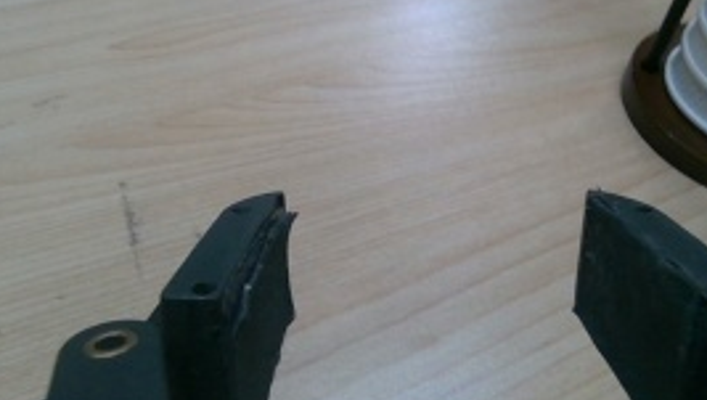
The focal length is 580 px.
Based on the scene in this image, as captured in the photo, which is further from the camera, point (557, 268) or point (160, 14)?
point (160, 14)

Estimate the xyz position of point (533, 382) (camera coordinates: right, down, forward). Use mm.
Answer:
(53, 54, 167)

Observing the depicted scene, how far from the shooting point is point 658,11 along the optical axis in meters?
0.292

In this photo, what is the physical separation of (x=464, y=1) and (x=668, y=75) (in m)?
0.105

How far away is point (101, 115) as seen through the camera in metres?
0.226

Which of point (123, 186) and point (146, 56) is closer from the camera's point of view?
point (123, 186)

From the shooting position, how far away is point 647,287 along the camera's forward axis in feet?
0.262

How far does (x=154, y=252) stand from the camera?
18.9 centimetres

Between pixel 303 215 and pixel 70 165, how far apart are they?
3.43 inches

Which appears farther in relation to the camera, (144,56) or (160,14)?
(160,14)

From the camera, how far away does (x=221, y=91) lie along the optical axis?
9.35 inches

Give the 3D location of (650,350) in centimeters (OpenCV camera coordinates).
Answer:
(4.2, 2.1, 7.9)

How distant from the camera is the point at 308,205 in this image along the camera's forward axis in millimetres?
204

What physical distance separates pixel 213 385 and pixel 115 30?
231 millimetres

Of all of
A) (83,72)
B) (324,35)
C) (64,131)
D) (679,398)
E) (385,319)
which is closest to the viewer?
(679,398)

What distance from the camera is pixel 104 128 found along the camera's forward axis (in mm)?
222

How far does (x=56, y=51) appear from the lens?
24.8cm

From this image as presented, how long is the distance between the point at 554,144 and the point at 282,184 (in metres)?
0.110

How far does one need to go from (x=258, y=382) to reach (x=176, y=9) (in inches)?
9.18

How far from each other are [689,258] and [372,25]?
219 millimetres

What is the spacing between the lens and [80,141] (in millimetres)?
217

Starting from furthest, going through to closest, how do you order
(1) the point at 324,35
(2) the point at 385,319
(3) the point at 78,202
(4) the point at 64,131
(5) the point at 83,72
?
(1) the point at 324,35 > (5) the point at 83,72 > (4) the point at 64,131 > (3) the point at 78,202 > (2) the point at 385,319

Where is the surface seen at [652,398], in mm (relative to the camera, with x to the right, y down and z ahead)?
(42, 28, 78)
